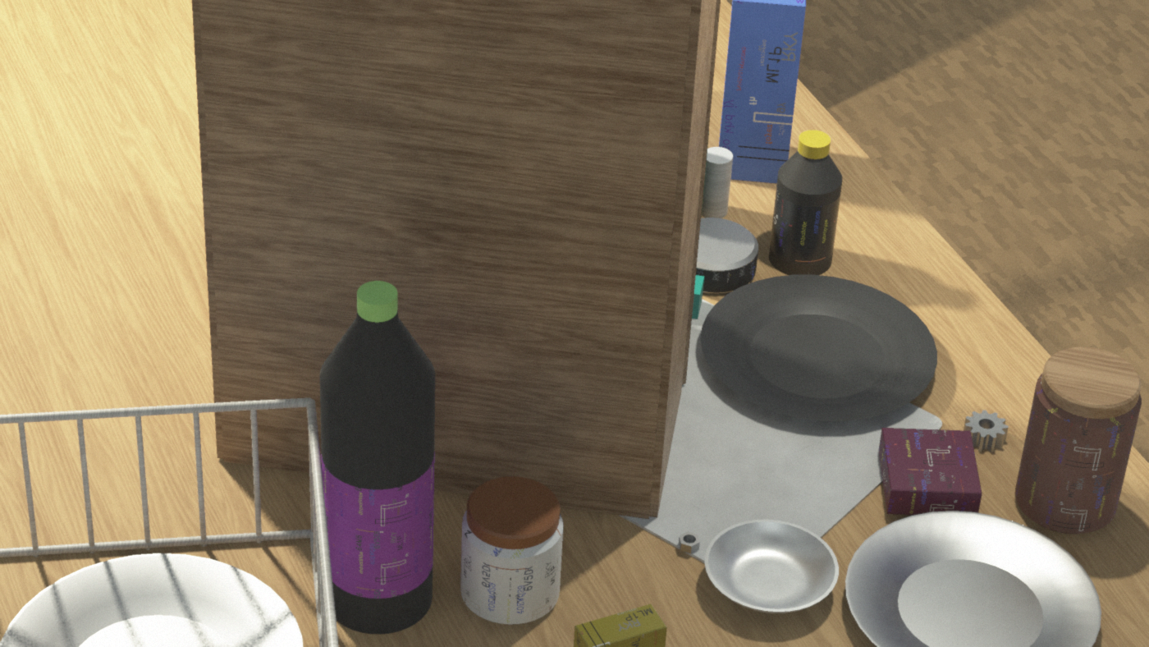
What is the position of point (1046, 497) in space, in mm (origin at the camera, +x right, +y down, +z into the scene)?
(400, 147, 2157)

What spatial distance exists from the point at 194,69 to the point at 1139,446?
5.048ft

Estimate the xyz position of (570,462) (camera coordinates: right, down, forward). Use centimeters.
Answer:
(-0.3, 11.7, 214.0)

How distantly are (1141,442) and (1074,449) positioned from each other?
1504 millimetres

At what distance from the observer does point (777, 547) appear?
2.134m

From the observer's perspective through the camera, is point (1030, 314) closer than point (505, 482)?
No

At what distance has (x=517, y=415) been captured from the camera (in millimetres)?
2118

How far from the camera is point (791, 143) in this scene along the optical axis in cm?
263.9

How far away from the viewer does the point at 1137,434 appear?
3.583 m

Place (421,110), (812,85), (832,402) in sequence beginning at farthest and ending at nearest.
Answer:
(812,85) > (832,402) > (421,110)

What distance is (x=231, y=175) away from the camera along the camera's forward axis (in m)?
2.014

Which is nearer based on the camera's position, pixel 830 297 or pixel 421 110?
pixel 421 110

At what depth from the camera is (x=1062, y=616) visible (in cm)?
208.3

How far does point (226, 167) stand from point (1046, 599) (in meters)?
0.759

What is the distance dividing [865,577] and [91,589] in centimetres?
63.2

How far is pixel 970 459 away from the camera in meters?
2.202

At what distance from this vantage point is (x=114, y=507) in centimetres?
215.2
